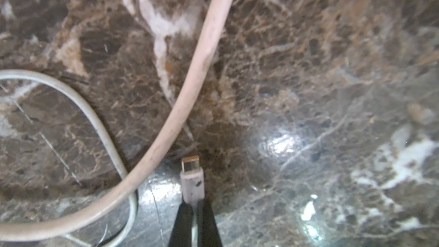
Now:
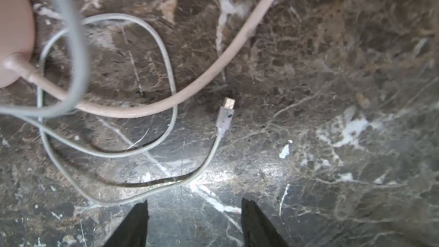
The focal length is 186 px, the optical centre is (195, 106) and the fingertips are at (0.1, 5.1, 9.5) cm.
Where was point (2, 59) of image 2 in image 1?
out of view
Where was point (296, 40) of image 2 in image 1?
[289, 48]
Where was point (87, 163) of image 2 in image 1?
out of view
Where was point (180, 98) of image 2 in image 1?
[131, 186]
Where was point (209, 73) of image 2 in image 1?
[162, 142]
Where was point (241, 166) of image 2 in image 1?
[250, 242]
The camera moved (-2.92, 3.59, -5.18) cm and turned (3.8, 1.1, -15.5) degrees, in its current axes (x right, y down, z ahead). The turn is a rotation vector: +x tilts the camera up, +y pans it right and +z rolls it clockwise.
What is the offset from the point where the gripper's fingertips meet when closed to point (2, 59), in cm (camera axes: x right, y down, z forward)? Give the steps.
Match in image 1: out of view, so can't triangulate
Depth ≈ 13.1 cm
Right of the camera ≈ -13.6 cm
Down from the camera ≈ -3.1 cm
From the fingertips = (right, down, depth) - fingertips = (-13.6, -3.1, 13.1) - (0.1, 5.1, 9.5) = (-13.7, -8.2, 3.6) cm
Between the fingers? no
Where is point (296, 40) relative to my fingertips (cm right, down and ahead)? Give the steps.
Match in image 1: (289, 48)
Lens distortion: small
Without the rotation = (289, 48) rotated by (-3.8, -1.1, 15.5) degrees = (293, 88)
Parallax in y = 88 - 40 = 48 px
Pixels from centre = 88 - 106 = -18 px
Depth = (focal length × move down - pixels from centre × move ahead) / parallax = (186 × 3.59 - (-18) × (-5.18)) / 48 = (667.74 - 93.24) / 48 = 574.5 / 48 = 12.0 cm
Right of the camera ≈ 6.5 cm
Down from the camera ≈ -4.0 cm
From the fingertips = (right, down, depth) - fingertips = (6.5, -4.0, 12.0) - (0.1, 5.1, 9.5) = (6.4, -9.1, 2.5) cm
Between the fingers? no
